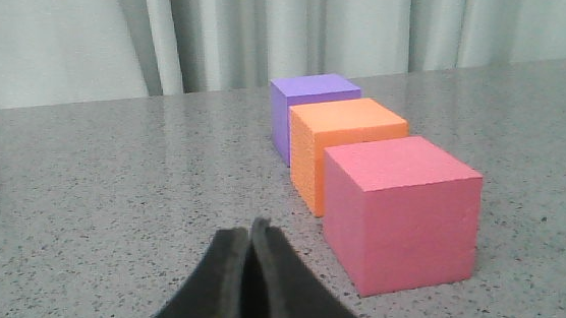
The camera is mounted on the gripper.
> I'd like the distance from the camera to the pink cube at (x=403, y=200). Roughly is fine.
About 23 cm from the camera.
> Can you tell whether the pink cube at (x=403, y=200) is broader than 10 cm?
No.
